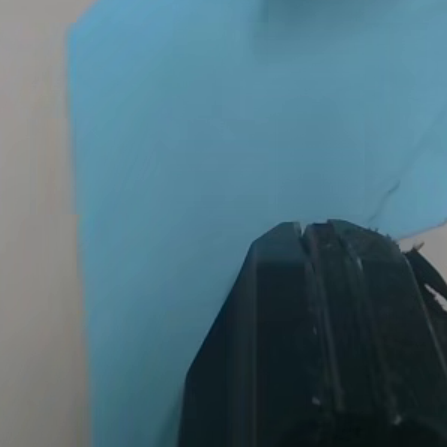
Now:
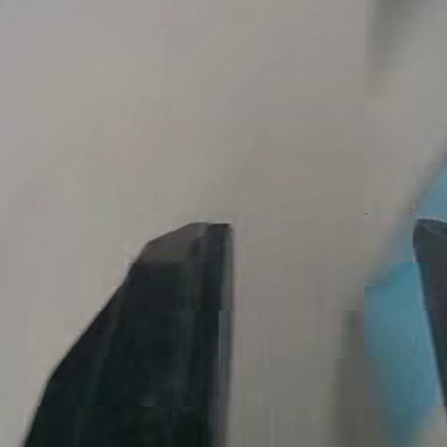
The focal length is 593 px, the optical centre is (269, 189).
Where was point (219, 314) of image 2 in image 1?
on the gripper
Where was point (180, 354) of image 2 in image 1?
on the gripper
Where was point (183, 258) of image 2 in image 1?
on the gripper
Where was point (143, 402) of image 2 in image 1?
on the gripper
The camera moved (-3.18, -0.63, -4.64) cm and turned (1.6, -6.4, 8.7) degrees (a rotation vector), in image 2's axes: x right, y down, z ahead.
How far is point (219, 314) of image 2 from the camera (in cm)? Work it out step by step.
In image 1: it moves with the camera, so can't triangulate
Depth by eye ≈ 7.0 cm
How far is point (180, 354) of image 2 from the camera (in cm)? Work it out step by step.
In image 1: it moves with the camera, so can't triangulate
Depth by eye ≈ 6.1 cm
